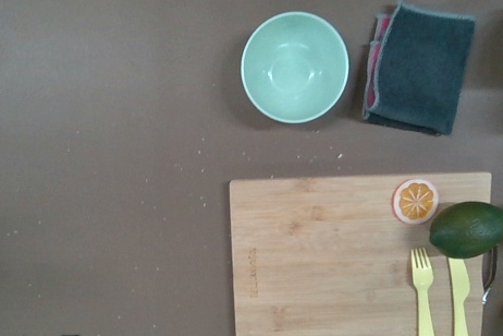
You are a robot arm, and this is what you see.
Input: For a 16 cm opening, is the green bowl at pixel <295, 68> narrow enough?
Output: Yes
